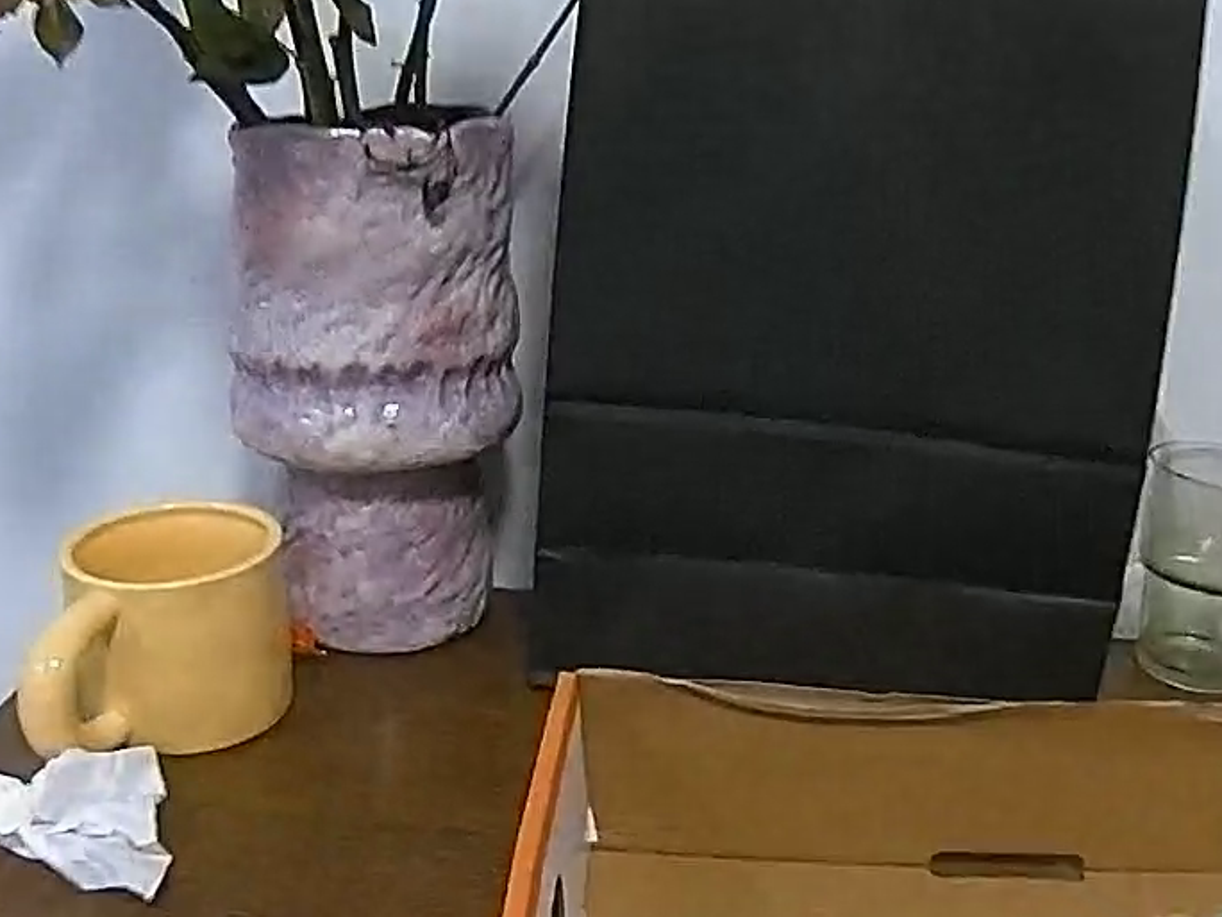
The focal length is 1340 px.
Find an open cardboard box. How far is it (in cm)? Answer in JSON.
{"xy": [1001, 769], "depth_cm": 46.8}
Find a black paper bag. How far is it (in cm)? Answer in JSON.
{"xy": [858, 304], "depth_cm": 53.4}
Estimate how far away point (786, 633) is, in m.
0.584
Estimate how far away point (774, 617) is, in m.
0.582
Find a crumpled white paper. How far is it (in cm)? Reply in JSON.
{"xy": [45, 814], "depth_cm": 44.4}
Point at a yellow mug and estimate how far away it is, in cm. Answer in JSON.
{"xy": [179, 630], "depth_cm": 49.7}
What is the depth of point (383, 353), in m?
0.541
